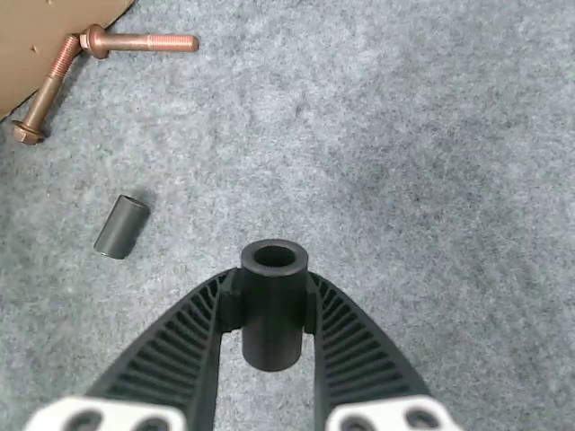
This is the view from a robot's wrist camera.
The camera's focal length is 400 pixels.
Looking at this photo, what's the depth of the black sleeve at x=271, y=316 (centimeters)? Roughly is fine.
12 cm
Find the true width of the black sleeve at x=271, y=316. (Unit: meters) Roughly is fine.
0.02 m
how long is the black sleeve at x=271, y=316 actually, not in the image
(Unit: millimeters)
42 mm
